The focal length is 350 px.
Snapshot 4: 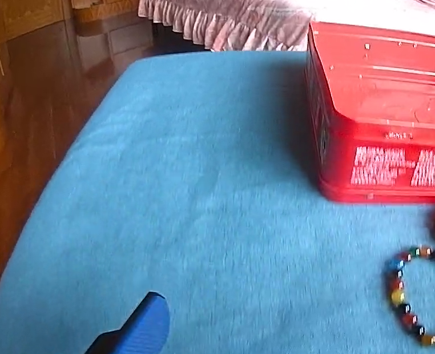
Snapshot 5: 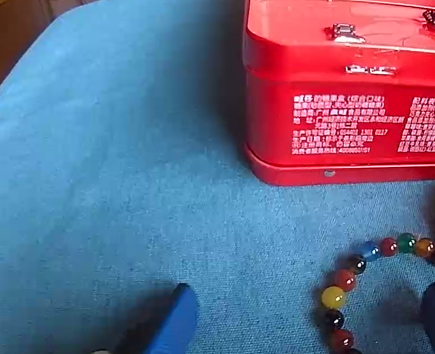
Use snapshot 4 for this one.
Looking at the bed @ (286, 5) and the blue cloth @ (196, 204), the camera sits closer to the blue cloth.
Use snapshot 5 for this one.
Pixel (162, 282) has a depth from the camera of 5.1 inches.
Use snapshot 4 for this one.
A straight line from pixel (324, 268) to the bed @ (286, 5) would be 38.2 inches long.
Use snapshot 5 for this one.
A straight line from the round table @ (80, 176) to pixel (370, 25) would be 9.5 inches long.
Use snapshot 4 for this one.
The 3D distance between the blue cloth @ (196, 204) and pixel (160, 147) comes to 3.2 inches.
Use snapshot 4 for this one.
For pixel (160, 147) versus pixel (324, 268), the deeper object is pixel (160, 147).
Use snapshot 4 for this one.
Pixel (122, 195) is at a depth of 10.3 inches.
